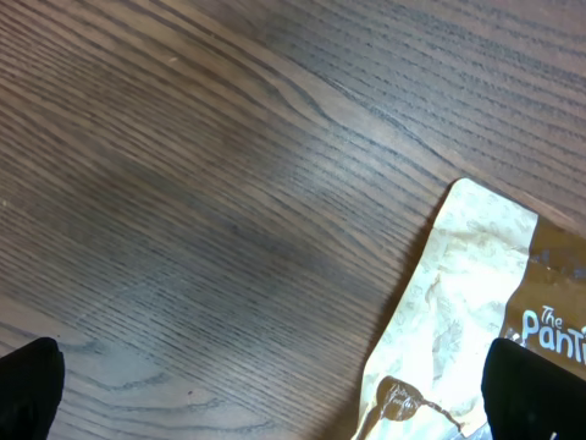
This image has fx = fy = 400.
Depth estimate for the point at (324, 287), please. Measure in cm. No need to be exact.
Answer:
It's 20 cm away.
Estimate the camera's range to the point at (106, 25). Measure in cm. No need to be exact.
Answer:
17 cm, roughly.
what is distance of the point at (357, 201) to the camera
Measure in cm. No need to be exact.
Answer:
19 cm, roughly.
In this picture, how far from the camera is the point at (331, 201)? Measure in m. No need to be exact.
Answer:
0.19 m, roughly.
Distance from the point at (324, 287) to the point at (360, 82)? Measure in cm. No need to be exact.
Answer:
My estimate is 10 cm.
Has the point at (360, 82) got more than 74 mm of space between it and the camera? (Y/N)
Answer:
Y
